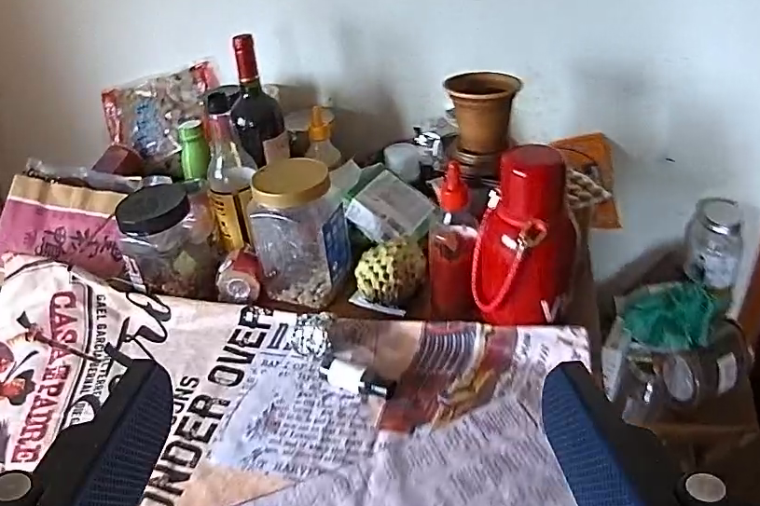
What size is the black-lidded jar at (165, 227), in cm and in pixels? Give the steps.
Physical span ≈ 13.4 cm
Opposite edges: (159, 183), (174, 294)
Span in pixels = √((174 - 159)² + (294 - 183)²) = 112 px
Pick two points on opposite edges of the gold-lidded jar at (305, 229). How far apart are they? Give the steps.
Physical span ≈ 10.9 cm
Opposite edges: (251, 242), (344, 221)
Span in pixels = √((344 - 251)² + (242 - 221)²) = 95 px
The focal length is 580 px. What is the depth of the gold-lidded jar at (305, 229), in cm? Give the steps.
Distance = focal length · physical span / span in pixels = 580 · 10.9 / 95 = 66.5 cm
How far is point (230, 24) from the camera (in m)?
0.849
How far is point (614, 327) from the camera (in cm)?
79.9
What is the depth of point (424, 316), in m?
0.649
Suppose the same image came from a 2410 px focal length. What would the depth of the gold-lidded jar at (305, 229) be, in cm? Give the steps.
Distance = focal length · physical span / span in pixels = 2410 · 10.9 / 95 = 276.5 cm
